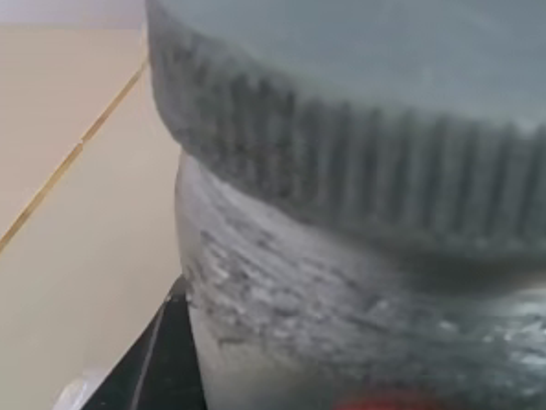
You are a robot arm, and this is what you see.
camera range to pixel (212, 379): 0.06m
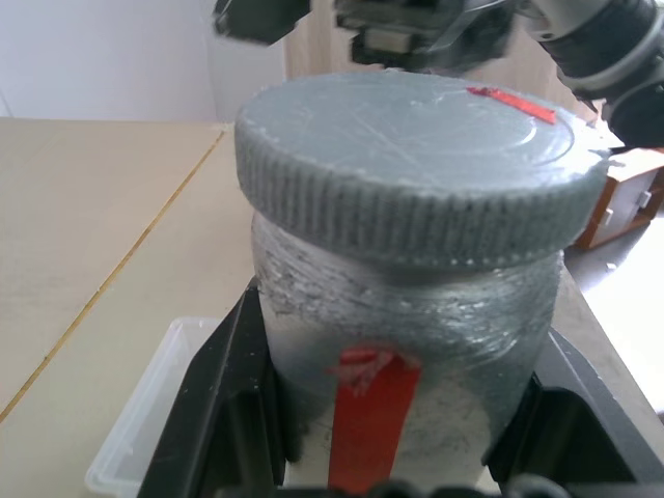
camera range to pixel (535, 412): 0.06m
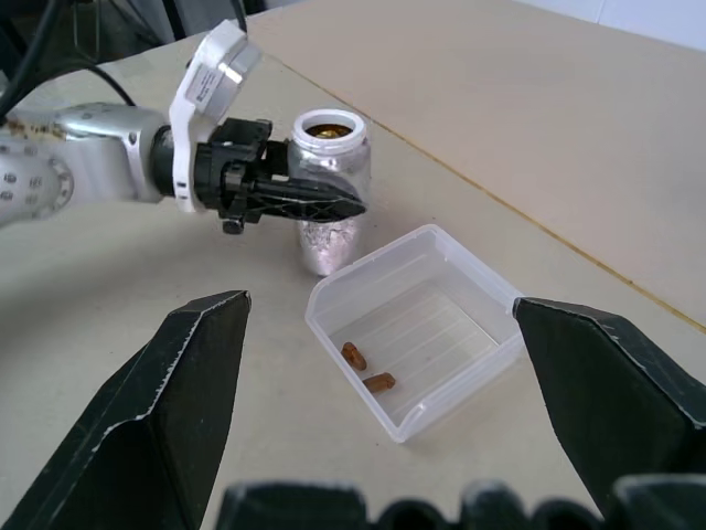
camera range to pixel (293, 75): 0.55m
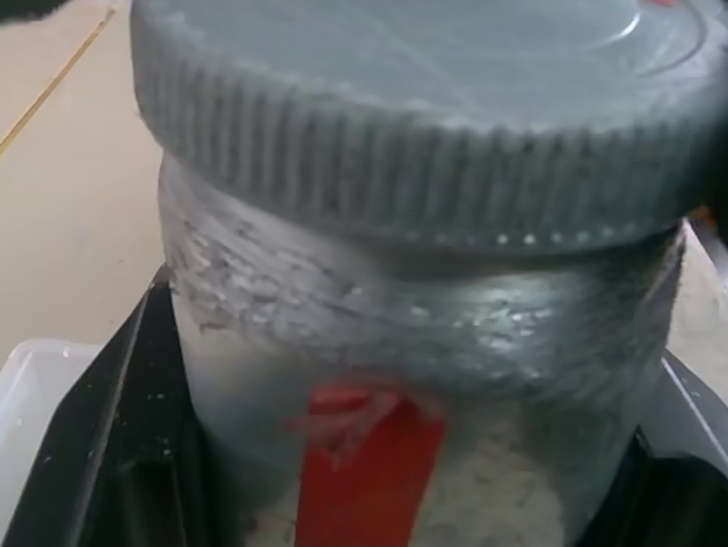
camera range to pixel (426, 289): 0.05m
